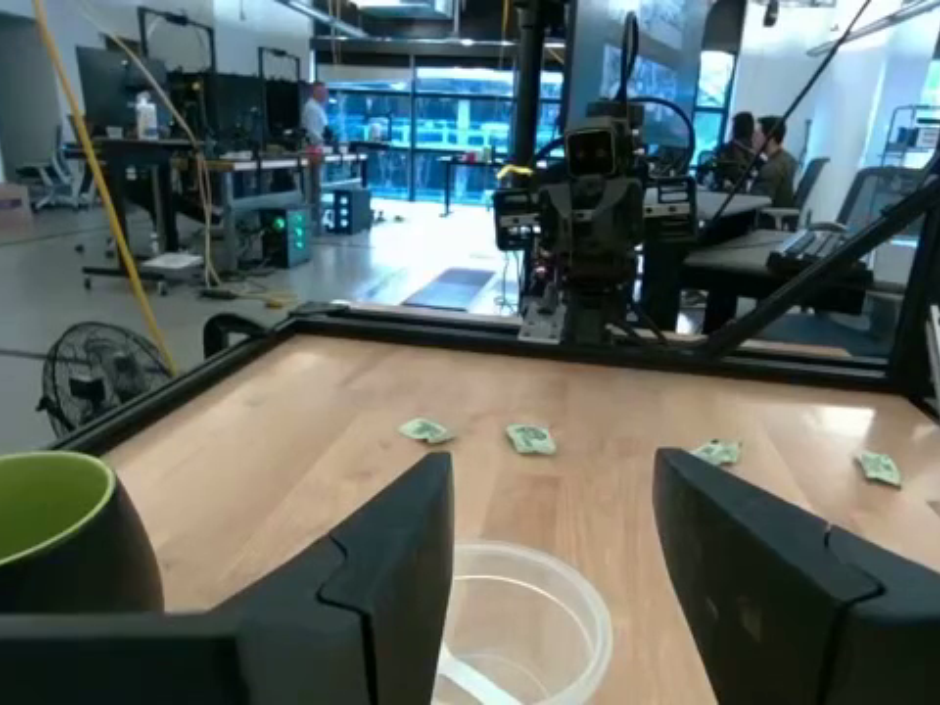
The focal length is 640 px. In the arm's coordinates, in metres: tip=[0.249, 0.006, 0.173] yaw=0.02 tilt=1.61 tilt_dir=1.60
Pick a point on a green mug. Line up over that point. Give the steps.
Green mug: pixel (8, 535)
Spot straight below the gripper: below the picture
Gap right in the picture ≈ -0.205 m
Gap up in the picture ≈ 0.126 m
Picture right, in the arm's axes = (cos(yaw), sin(yaw)) = (cos(0.02), sin(0.02)) = (1.000, 0.020)
Picture up, in the arm's axes = (-sin(yaw), cos(yaw)) = (-0.020, 1.000)
Move = gap right · picture right + gap up · picture up = -0.205 · (1.000, 0.020) + 0.126 · (-0.020, 1.000) = (-0.208, 0.122) m
Goal = tip + move = (0.249, 0.006) + (-0.208, 0.122) = (0.041, 0.128) m
Distance to move = √((-0.208)² + 0.122²) = 0.241 m
Lined up to begin with (within 0.02 m)? 0.241 ≥ 0.02, so no
